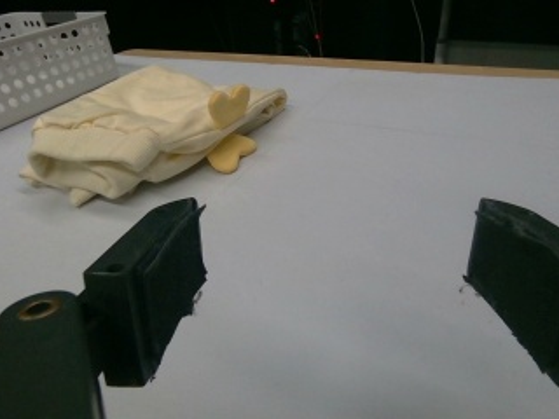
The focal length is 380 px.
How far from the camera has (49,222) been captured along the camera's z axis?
27.6cm

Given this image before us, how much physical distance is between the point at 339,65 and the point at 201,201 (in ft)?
1.086

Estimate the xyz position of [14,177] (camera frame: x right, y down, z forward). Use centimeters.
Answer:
(-22.6, -2.8, 33.9)

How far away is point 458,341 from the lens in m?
0.159

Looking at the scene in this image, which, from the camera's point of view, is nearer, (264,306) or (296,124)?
(264,306)

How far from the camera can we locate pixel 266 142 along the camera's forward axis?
33.3 centimetres

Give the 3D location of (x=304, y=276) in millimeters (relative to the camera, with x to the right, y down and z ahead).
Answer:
(14, 36, 204)

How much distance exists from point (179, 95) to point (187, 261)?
12.69 inches

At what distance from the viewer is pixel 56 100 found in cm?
46.9

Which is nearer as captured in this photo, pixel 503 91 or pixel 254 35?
pixel 503 91

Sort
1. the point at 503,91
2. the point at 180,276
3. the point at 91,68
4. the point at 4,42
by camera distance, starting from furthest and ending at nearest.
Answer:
the point at 91,68 → the point at 4,42 → the point at 503,91 → the point at 180,276

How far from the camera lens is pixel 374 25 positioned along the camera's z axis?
1.582 metres

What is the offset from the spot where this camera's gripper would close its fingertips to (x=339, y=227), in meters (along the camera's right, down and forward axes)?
(0.021, 0.005, 0.119)

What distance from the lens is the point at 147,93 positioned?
1.230 feet

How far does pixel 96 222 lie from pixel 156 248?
218 mm

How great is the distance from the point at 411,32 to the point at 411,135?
56.78 inches

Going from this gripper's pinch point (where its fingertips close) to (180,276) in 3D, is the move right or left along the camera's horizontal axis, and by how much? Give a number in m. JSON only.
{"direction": "left", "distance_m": 0.038}

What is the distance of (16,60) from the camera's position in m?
0.425

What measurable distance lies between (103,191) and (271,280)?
149mm

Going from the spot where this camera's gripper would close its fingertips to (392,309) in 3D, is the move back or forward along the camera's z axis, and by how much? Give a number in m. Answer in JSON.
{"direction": "forward", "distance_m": 0.067}

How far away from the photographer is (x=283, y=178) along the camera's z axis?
0.282 metres

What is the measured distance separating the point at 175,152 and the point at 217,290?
121mm

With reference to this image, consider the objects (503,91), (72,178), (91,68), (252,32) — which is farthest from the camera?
(252,32)

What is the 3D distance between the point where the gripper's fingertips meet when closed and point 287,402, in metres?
0.082

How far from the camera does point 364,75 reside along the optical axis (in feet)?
1.433

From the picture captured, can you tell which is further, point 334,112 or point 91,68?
point 91,68

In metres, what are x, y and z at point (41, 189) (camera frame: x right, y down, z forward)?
(-0.190, -0.016, 0.315)
